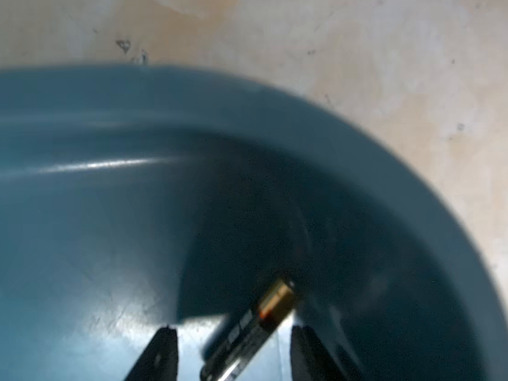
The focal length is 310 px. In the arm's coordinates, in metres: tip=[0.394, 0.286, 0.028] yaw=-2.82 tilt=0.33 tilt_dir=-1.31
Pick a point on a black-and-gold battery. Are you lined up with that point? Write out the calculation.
Black-and-gold battery: at (256, 325)
Going straight down, the gripper lands at: (221, 321)
Gap right in the image ≈ 0.012 m
Gap up in the image ≈ 0.000 m
Image right, in the arm's axes = (cos(yaw), sin(yaw)) = (cos(-2.82), sin(-2.82)) = (-0.949, -0.316)
Image up, in the arm's axes = (-sin(yaw), cos(yaw)) = (0.316, -0.949)
Move = gap right × image right + gap up × image up = 0.012 × (-0.949, -0.316) + 0.000 × (0.316, -0.949) = (-0.011, -0.004) m
New position = tip + move = (0.394, 0.286) + (-0.011, -0.004) = (0.383, 0.282) m
Distance to move = √((-0.011)² + (-0.004)²) = 0.012 m
Lined up (within 0.02 m)? 0.012 < 0.02, so yes
